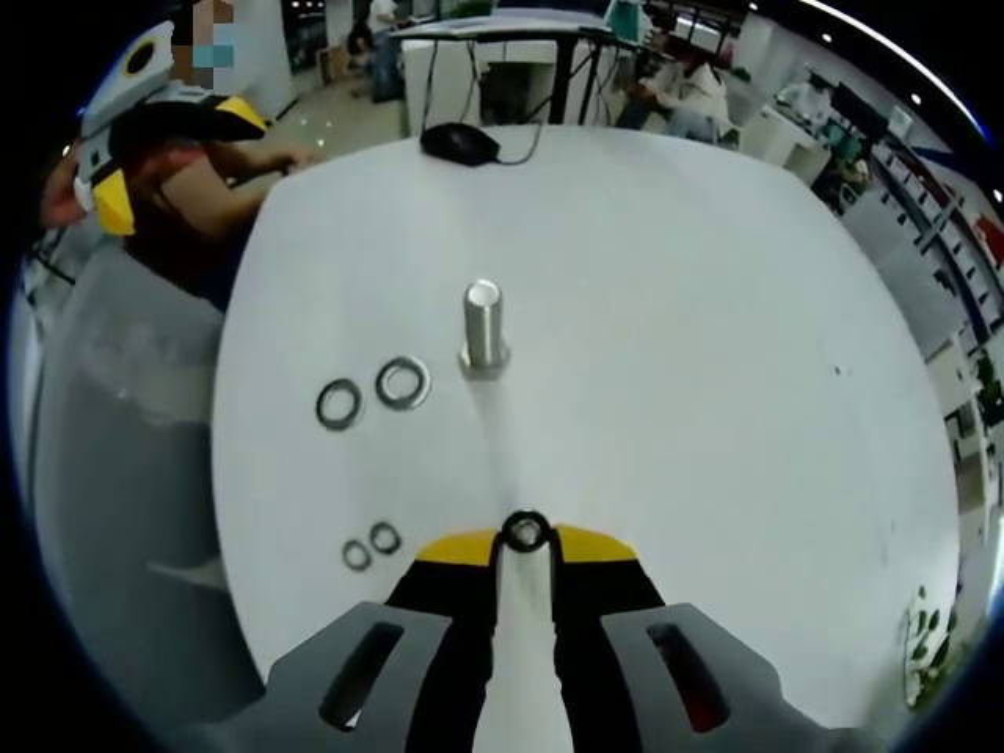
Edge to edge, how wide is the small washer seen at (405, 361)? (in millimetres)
about 36 mm

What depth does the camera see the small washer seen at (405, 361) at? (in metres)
about 0.211 m

